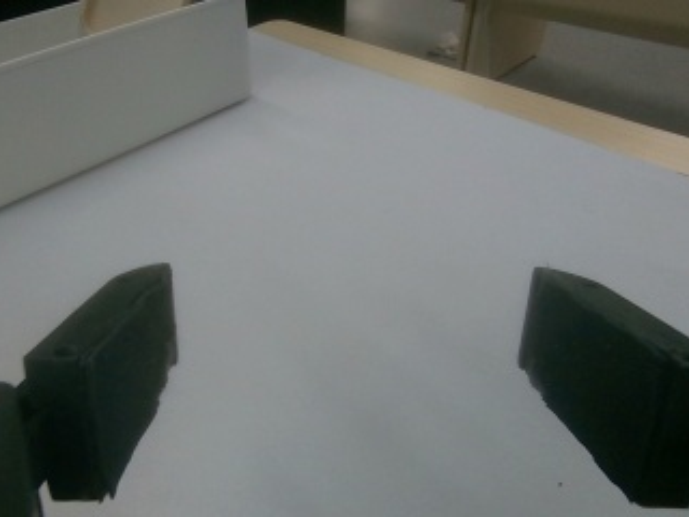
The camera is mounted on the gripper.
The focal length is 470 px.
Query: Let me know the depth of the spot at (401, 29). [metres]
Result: ~2.358m
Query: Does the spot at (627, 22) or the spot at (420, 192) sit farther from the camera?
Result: the spot at (627, 22)
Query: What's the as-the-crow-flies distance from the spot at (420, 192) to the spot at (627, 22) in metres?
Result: ~1.509m
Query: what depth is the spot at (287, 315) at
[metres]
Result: ~0.253m
